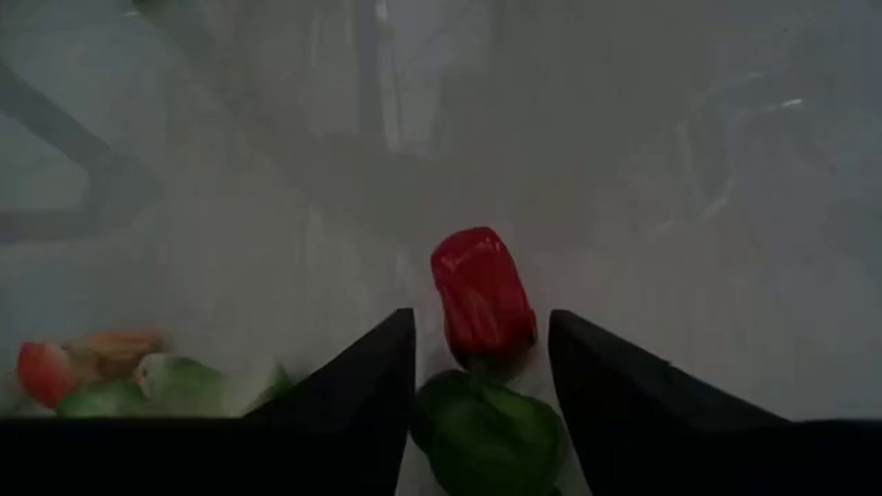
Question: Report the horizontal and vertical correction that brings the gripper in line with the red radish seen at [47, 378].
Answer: Left: 4 inches, down: 1 inch

